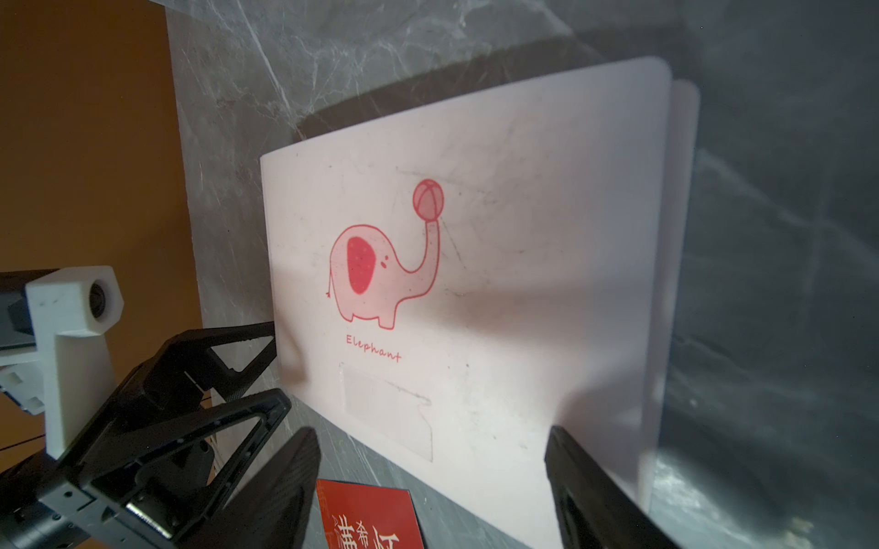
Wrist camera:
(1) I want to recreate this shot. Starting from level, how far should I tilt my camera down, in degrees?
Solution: 48°
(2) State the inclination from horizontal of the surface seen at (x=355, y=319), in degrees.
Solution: 5°
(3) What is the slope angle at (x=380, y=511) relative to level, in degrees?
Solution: 1°
